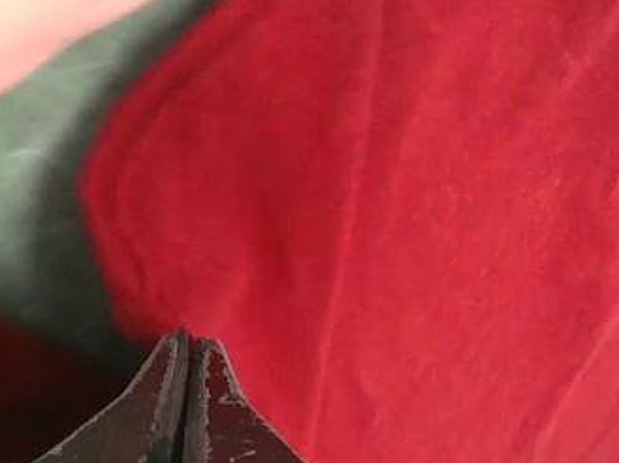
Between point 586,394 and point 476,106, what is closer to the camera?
point 476,106

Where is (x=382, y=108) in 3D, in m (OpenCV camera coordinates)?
(0.024, -0.042, 0.257)

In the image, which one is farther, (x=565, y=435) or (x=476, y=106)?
(x=565, y=435)

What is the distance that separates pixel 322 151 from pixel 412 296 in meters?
0.113

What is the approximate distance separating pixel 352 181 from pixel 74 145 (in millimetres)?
92

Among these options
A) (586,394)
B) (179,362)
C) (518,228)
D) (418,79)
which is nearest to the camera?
(179,362)

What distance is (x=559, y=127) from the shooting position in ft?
1.097

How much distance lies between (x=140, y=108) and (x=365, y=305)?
137 mm

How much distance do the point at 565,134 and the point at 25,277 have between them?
0.244 m

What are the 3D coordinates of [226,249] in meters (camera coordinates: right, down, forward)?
(-0.025, 0.005, 0.220)

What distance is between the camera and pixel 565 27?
0.308 m

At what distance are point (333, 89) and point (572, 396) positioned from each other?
1.051 feet

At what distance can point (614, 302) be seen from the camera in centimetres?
43.6

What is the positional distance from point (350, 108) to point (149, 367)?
130mm

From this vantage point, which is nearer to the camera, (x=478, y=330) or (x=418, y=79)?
(x=418, y=79)

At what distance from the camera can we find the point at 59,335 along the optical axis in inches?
8.33

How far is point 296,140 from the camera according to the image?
0.221 meters

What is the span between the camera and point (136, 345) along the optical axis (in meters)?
0.231

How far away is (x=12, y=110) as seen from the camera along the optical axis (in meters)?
0.177

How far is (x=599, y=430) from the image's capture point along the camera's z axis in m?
0.532

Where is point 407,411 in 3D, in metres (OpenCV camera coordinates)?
(0.045, 0.085, 0.350)

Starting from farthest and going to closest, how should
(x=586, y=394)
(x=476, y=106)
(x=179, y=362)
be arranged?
(x=586, y=394), (x=476, y=106), (x=179, y=362)

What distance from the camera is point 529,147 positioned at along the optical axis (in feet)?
1.079
